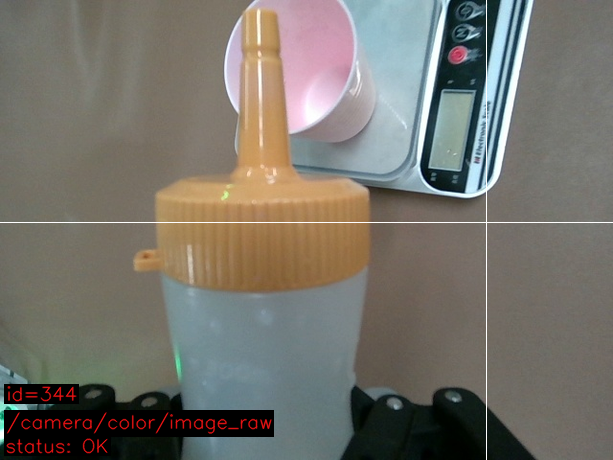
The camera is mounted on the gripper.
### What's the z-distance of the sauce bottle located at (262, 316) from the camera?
around 7.3 cm

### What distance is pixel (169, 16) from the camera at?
around 37.8 cm

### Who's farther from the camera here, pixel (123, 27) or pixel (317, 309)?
pixel (123, 27)

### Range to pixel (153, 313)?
around 39.5 cm

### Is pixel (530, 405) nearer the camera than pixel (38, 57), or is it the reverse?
pixel (530, 405)

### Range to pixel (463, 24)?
around 24.7 cm

